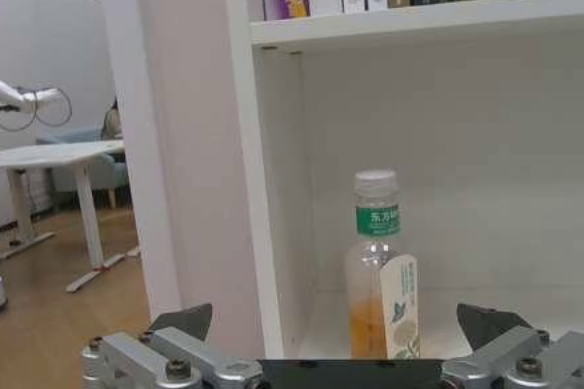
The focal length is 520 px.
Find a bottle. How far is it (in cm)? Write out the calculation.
Pixel: (379, 269)
Opposite edges: (346, 266), (415, 263)
Size in pixels = √((415 - 346)² + (266 - 263)²) = 69 px
Real size ≈ 6.6 cm
Depth = focal length × real size / size in pixels = 520 × 6.6 / 69 = 49.7 cm
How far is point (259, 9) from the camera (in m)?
0.479
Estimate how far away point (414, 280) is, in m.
0.499
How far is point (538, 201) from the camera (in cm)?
66.6
